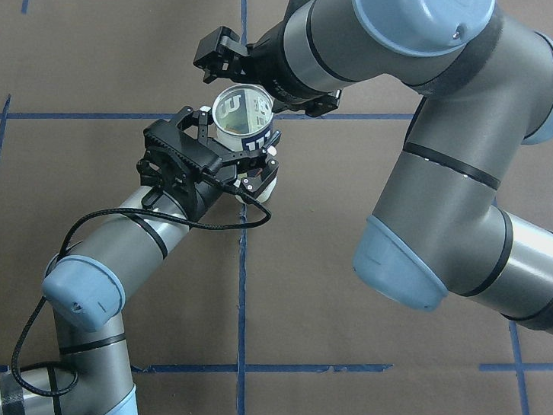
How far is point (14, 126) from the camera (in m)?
0.888
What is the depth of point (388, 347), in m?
0.767
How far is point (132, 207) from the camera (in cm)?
55.9
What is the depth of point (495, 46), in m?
0.351
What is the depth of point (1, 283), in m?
0.795
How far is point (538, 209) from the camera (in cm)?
84.4
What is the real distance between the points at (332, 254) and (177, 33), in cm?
47.6
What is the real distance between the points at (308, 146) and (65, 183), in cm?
39.7
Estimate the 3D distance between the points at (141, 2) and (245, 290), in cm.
56.0
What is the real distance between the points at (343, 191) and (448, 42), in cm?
54.3
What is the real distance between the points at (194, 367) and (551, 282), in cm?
51.4
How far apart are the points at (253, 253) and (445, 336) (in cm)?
30.5
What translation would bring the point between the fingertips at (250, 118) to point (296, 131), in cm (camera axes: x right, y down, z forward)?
7.4, -0.1, 19.3
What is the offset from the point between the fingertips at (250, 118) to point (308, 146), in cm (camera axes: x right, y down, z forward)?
9.3, 2.5, 18.4
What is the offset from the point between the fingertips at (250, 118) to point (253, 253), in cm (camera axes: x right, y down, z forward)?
0.2, 19.3, 12.0
